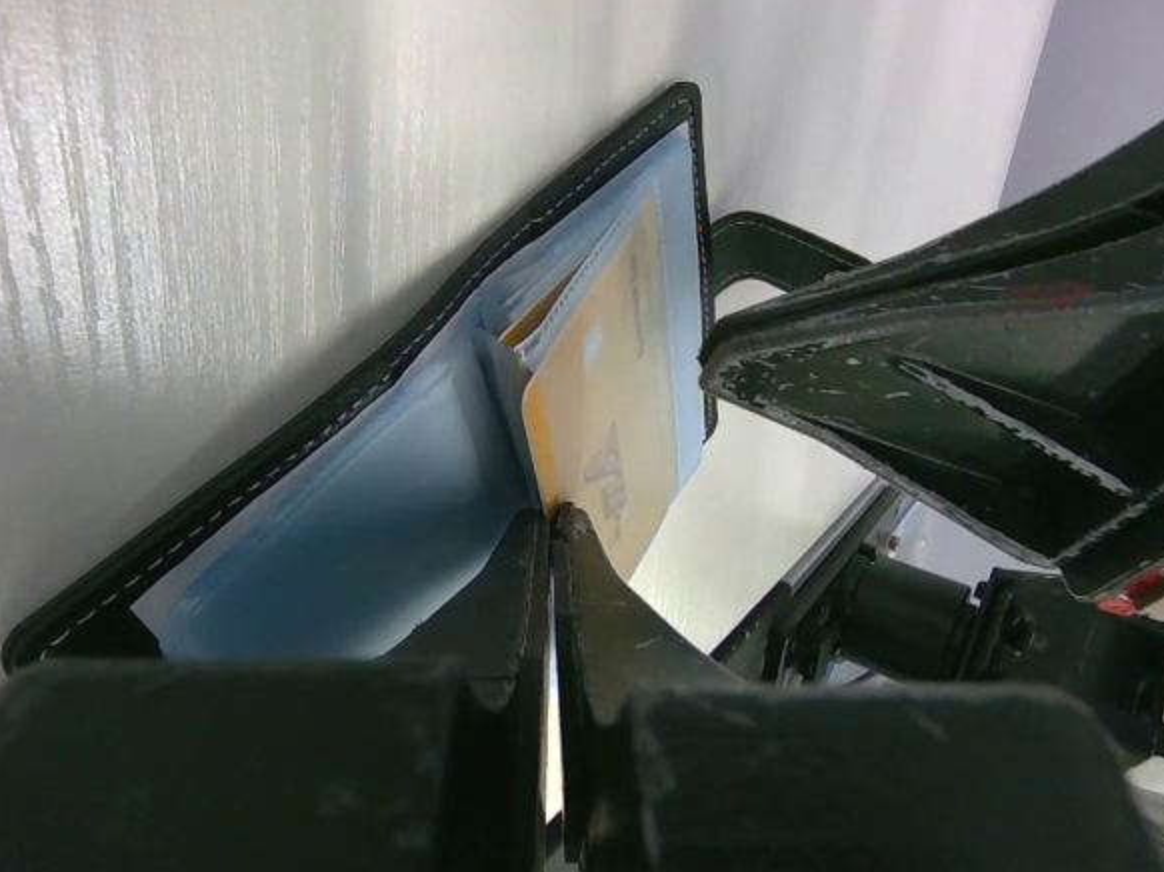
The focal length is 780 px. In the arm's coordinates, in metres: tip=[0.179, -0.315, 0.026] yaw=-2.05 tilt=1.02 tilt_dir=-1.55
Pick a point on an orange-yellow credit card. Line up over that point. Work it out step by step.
Orange-yellow credit card: at (599, 407)
Where the gripper would land: (488, 502)
Gap right in the picture ≈ 0.016 m
Gap up in the picture ≈ 0.019 m
Picture right, in the arm's axes = (cos(yaw), sin(yaw)) = (cos(-2.05), sin(-2.05)) = (-0.461, -0.887)
Picture up, in the arm's axes = (-sin(yaw), cos(yaw)) = (0.887, -0.461)
Move = gap right × picture right + gap up × picture up = 0.016 × (-0.461, -0.887) + 0.019 × (0.887, -0.461) = (0.009, -0.023) m
Target = tip + move = (0.179, -0.315) + (0.009, -0.023) = (0.188, -0.338) m
Length of the move = √(0.009² + (-0.023)²) = 0.025 m
Lined up to begin with (within 0.02 m)? 0.025 ≥ 0.02, so no
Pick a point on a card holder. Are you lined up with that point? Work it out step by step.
Card holder: at (363, 515)
Where the gripper would land: (488, 502)
Gap right in the picture ≈ -0.037 m
Gap up in the picture ≈ 0.018 m
Picture right, in the arm's axes = (cos(yaw), sin(yaw)) = (cos(-2.05), sin(-2.05)) = (-0.461, -0.887)
Picture up, in the arm's axes = (-sin(yaw), cos(yaw)) = (0.887, -0.461)
Move = gap right × picture right + gap up × picture up = -0.037 × (-0.461, -0.887) + 0.018 × (0.887, -0.461) = (0.033, 0.025) m
Target = tip + move = (0.179, -0.315) + (0.033, 0.025) = (0.212, -0.290) m
Length of the move = √(0.033² + 0.025²) = 0.041 m
Lined up (within 0.02 m)? 0.041 ≥ 0.02, so no
